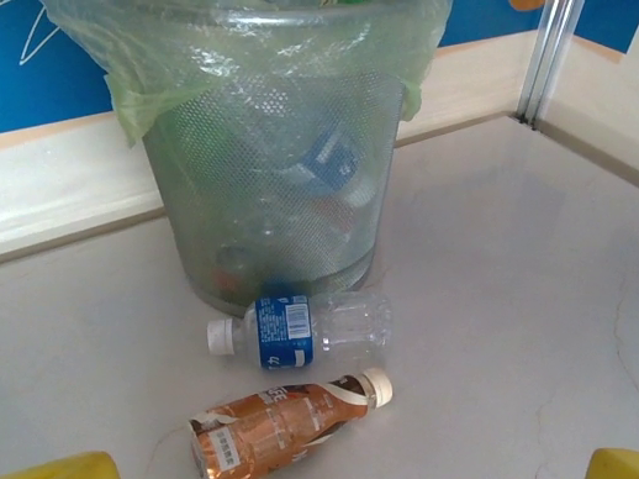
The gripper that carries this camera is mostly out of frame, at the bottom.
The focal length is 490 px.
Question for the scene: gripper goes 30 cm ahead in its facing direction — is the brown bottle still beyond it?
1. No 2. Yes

1. No

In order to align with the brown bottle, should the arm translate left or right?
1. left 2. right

1. left

